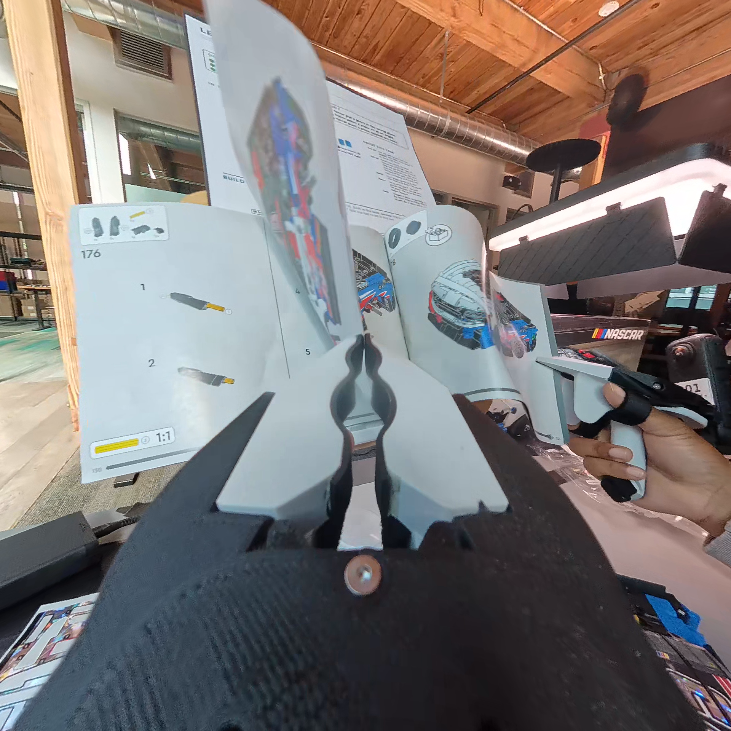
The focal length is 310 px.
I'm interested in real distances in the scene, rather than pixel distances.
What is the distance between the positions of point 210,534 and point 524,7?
4.30 metres

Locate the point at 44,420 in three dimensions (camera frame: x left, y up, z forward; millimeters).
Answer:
(2179, -371, 2081)

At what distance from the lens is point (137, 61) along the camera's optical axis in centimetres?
262.1

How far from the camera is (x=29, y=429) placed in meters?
1.93

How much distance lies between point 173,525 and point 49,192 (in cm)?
252.1

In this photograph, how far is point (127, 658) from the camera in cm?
4.1

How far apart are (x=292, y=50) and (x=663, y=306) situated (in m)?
6.38

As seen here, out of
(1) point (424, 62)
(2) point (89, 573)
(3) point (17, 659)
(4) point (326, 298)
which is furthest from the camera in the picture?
(1) point (424, 62)

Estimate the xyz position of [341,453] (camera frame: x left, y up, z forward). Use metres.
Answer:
(0.006, -0.022, 0.076)

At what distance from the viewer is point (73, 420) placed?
6.316ft

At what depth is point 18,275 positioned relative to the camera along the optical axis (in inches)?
193.30

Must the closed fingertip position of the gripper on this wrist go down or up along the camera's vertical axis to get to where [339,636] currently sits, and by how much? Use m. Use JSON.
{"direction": "down", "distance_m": 0.053}

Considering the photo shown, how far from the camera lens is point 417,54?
322.2cm

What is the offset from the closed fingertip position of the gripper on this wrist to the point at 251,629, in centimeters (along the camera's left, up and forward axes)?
(1.6, -5.2, -10.9)

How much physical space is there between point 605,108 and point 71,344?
539.7 cm

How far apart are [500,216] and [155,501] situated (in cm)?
558.0

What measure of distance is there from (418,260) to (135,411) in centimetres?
25.9

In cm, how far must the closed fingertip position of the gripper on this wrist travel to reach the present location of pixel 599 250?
38.3

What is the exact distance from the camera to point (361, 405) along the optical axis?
10.51 inches

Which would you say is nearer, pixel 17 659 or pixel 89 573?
pixel 17 659

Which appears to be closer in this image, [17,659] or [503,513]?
[503,513]

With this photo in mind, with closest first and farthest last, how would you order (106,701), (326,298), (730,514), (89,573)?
(106,701), (326,298), (730,514), (89,573)

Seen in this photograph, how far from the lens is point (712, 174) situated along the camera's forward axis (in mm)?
294

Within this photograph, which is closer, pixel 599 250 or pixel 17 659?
pixel 17 659

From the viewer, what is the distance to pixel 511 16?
8.686 ft

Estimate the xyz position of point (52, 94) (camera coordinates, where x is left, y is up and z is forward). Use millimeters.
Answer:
(1628, 1410, 1594)

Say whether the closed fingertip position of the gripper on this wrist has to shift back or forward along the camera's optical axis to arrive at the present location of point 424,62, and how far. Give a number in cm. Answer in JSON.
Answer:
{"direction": "forward", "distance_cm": 316.6}
